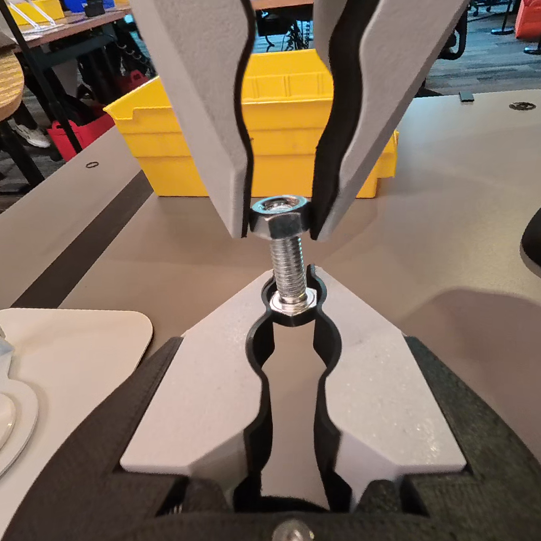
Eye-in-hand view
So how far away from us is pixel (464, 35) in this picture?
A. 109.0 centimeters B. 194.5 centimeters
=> B.
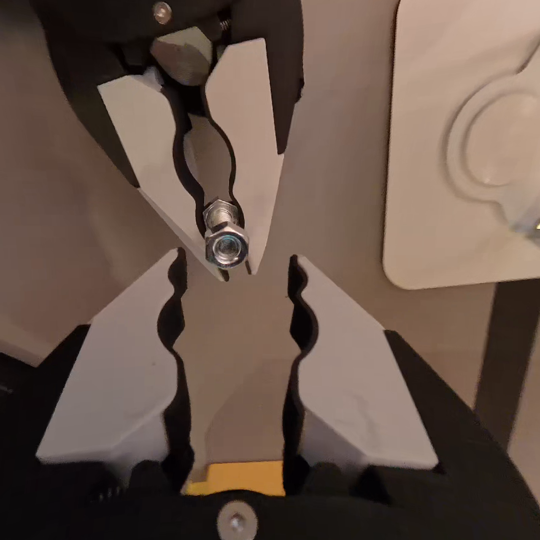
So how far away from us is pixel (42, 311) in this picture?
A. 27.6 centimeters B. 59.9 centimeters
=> A.
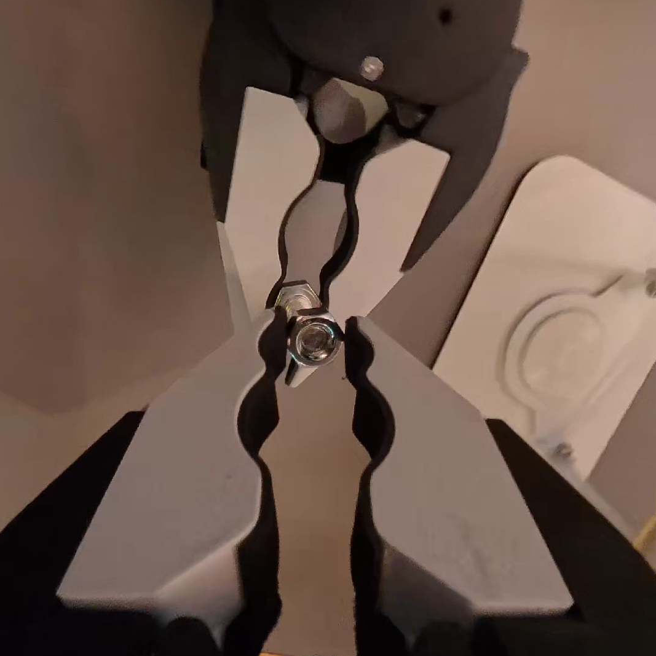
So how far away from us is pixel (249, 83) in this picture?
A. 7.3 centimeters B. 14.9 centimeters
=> B.
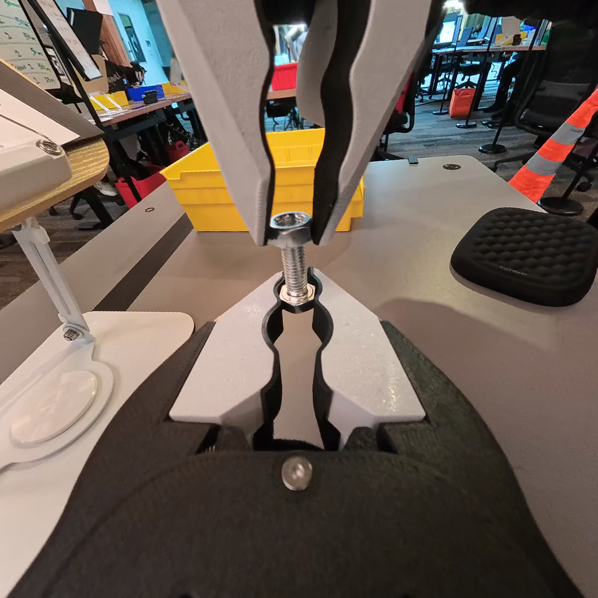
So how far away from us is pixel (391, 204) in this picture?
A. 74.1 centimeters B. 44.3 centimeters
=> B.
